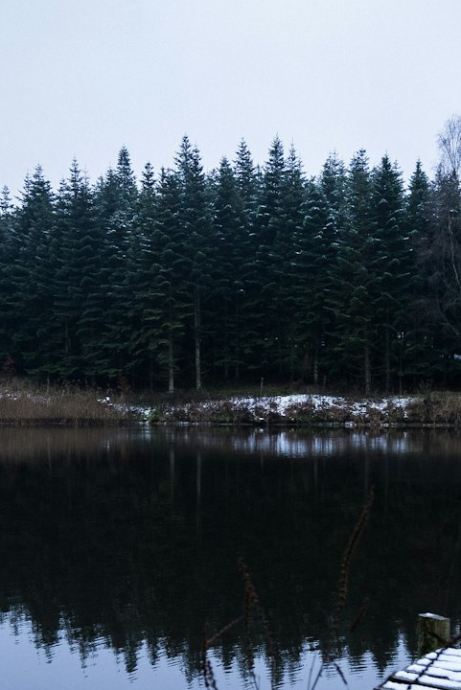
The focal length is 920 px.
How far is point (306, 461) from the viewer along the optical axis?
27121mm

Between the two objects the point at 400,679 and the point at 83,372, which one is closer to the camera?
the point at 400,679

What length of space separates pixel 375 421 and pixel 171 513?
81.7ft

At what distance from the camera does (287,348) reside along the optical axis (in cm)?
5147

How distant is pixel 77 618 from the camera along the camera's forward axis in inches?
411

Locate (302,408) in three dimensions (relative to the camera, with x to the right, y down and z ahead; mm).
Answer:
(3475, 3077, 44493)

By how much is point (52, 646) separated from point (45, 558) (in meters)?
4.58

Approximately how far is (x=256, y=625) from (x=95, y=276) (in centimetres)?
4648

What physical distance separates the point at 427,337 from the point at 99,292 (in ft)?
63.8

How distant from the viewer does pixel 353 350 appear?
4690 centimetres

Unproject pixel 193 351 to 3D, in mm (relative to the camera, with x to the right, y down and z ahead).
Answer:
(-2065, 412, 52528)

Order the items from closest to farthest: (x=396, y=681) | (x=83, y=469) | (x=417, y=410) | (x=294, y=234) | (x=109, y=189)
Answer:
(x=396, y=681) → (x=83, y=469) → (x=417, y=410) → (x=294, y=234) → (x=109, y=189)

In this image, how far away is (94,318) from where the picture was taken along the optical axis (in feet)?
176

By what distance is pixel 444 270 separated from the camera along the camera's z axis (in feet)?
145

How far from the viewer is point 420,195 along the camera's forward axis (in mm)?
49194

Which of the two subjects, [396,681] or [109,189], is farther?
[109,189]

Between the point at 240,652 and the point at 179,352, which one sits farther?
the point at 179,352

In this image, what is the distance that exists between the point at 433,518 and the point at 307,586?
19.2 ft

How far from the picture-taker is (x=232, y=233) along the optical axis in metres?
52.2

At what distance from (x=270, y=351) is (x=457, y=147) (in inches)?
566

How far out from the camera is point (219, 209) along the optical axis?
2141 inches

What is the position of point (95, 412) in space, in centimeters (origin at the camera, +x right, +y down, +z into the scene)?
(-697, 355, 4835)

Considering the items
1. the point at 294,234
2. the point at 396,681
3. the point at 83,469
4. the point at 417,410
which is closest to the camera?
the point at 396,681
